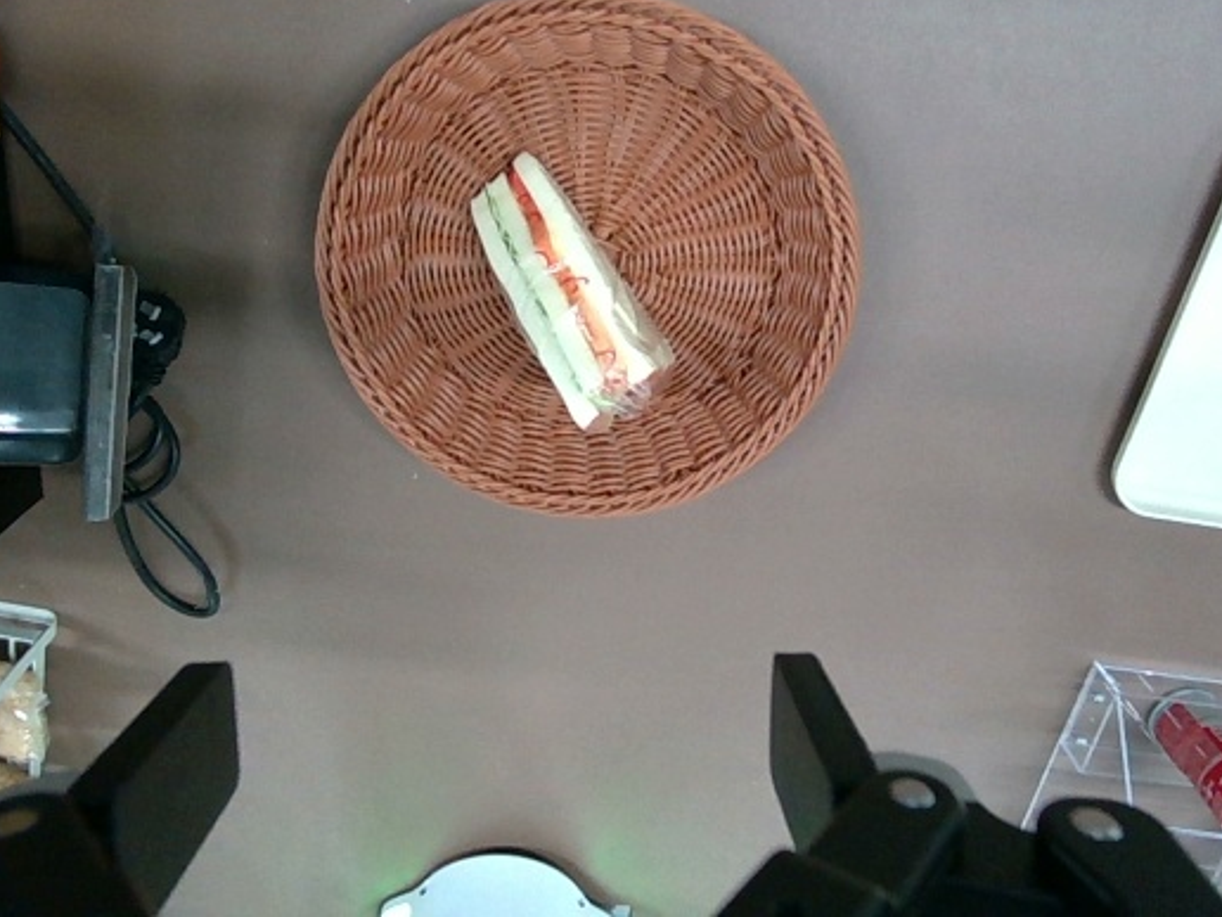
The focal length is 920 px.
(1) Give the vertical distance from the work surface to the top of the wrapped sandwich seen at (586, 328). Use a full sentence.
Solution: The top of the wrapped sandwich seen at (586, 328) is 12 cm above the work surface.
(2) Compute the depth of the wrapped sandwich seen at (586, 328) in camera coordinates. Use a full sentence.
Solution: The wrapped sandwich seen at (586, 328) has a depth from the camera of 45 cm.
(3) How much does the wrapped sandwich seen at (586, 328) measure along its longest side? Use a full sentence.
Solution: The real-world length of the wrapped sandwich seen at (586, 328) comes to approximately 15 cm.
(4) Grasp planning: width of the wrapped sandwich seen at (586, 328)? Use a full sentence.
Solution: The wrapped sandwich seen at (586, 328) is roughly 5 cm across.
